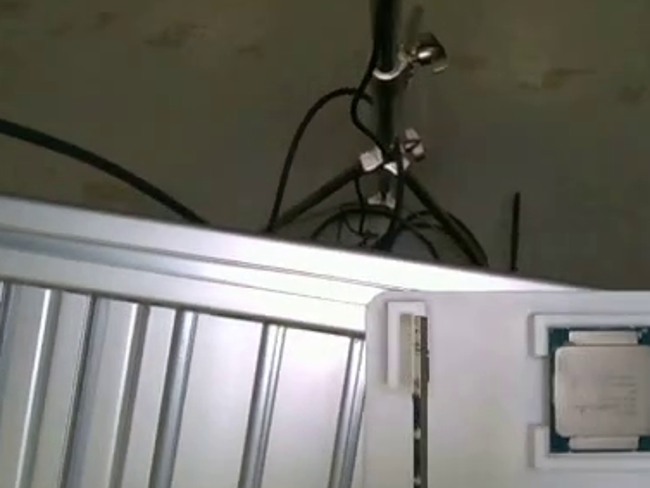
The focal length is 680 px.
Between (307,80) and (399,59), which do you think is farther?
(307,80)

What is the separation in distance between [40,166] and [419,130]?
2.158 ft

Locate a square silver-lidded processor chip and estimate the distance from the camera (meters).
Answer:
(602, 392), 0.268 meters

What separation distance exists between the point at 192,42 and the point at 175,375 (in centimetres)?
102.8

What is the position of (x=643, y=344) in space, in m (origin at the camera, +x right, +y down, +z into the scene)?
(0.133, 0.041, 0.271)

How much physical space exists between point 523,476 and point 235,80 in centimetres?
104.1

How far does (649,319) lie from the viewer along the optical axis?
27.7 centimetres

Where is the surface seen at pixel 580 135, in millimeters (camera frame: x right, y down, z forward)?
(443, -188, 1162)

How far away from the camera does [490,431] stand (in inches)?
11.10

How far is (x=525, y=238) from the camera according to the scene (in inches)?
44.90

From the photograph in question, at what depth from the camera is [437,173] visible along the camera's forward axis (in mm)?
1168

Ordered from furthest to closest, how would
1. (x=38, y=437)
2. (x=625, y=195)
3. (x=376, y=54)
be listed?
(x=625, y=195) > (x=376, y=54) > (x=38, y=437)

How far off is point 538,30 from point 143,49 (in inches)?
27.24

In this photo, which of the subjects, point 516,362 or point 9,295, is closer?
point 516,362

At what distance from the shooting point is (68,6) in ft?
4.123

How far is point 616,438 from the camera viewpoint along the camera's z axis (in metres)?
0.266

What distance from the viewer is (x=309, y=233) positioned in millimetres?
1106

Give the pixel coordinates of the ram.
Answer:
(421,428)

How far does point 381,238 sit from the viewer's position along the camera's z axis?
1138 mm
